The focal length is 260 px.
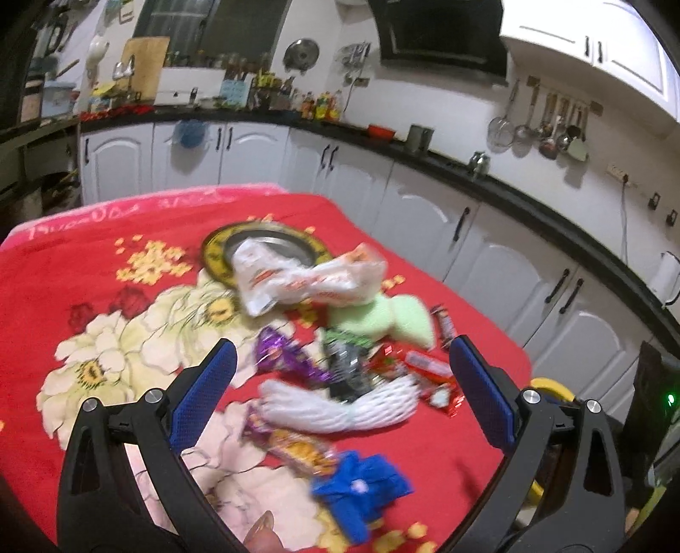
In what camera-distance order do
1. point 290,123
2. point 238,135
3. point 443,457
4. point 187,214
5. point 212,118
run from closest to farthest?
point 443,457 → point 187,214 → point 212,118 → point 238,135 → point 290,123

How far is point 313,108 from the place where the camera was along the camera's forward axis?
177.0 centimetres

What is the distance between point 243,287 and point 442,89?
1622 mm

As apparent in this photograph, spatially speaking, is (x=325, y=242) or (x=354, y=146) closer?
(x=325, y=242)

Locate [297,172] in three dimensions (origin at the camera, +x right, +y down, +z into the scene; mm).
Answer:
(-252, -586, 1473)

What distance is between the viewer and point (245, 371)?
0.21m

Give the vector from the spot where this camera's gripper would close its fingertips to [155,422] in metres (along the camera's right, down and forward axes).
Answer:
(-0.053, 0.009, -0.079)

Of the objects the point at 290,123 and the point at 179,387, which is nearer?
the point at 179,387

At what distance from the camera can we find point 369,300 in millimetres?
286

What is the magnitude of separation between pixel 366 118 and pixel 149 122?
1415 millimetres

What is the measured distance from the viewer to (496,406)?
0.220 ft

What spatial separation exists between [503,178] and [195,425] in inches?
58.41

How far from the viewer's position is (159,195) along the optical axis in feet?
1.63

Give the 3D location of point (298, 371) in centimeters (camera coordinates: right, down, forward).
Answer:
(-3.6, 8.8, 21.5)

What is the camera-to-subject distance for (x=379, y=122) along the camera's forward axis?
1.58 meters

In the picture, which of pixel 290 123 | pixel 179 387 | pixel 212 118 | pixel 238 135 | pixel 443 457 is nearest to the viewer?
pixel 179 387

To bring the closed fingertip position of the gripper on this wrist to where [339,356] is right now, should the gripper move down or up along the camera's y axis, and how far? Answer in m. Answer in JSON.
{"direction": "down", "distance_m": 0.045}

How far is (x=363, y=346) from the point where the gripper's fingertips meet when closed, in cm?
13.3

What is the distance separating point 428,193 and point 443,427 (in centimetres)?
84.3

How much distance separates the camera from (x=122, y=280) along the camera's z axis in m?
0.24

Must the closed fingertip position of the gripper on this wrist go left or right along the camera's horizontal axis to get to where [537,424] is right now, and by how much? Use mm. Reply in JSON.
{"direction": "right", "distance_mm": 58}

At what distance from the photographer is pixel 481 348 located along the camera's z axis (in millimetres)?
332

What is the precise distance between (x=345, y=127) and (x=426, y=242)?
0.76 metres

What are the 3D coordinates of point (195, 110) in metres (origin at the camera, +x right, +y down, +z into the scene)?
(-0.825, -0.915, 1.123)

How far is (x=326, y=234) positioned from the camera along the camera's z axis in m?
0.48

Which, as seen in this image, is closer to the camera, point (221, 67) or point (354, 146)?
point (354, 146)

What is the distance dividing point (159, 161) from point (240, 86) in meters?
0.94
